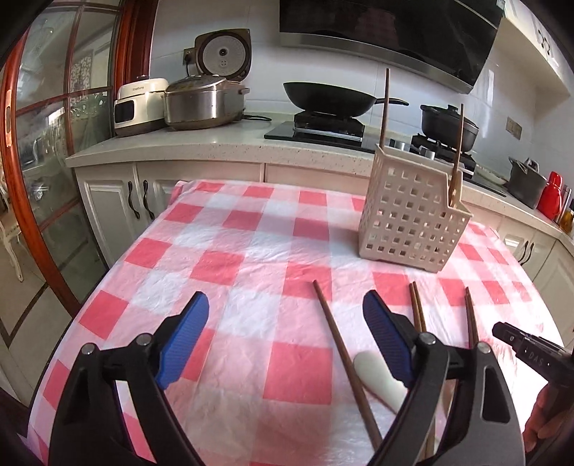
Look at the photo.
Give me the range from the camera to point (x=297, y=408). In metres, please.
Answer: 0.136 m
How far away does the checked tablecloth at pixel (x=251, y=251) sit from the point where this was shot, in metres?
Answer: 0.294 m
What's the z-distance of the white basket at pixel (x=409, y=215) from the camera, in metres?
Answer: 0.243 m
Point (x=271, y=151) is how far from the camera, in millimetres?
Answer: 433 mm
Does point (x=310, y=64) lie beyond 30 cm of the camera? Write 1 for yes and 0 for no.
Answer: 1
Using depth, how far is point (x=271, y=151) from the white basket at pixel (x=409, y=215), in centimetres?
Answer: 30.2 cm
